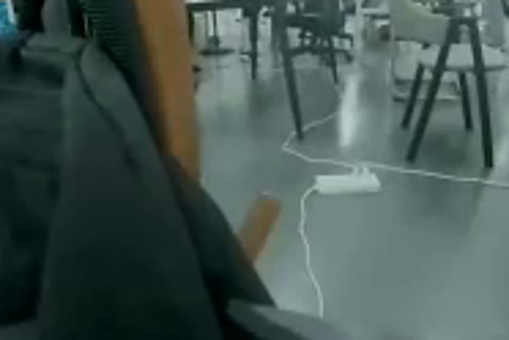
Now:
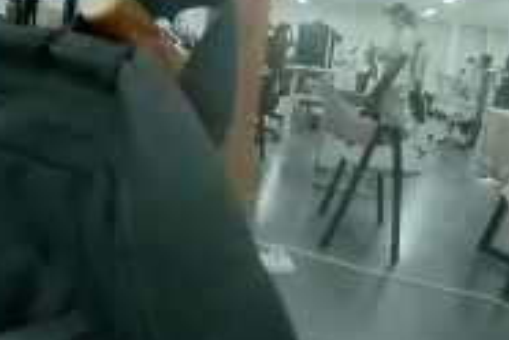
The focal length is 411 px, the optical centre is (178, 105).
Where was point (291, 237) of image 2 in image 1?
[376, 154]
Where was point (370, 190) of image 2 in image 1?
[453, 94]
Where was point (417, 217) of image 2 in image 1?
[507, 116]
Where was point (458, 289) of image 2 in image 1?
out of view
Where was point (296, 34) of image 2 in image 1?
out of view
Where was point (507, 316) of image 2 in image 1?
out of view
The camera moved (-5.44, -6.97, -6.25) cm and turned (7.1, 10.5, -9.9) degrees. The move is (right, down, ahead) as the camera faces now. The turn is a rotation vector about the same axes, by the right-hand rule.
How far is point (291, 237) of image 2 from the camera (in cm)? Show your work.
Match in image 1: (376, 154)
Lens distortion: too large to triangulate
Depth ≈ 192.1 cm
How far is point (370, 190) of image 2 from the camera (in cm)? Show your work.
Match in image 1: (453, 94)
Lens distortion: too large to triangulate
Depth ≈ 261.9 cm
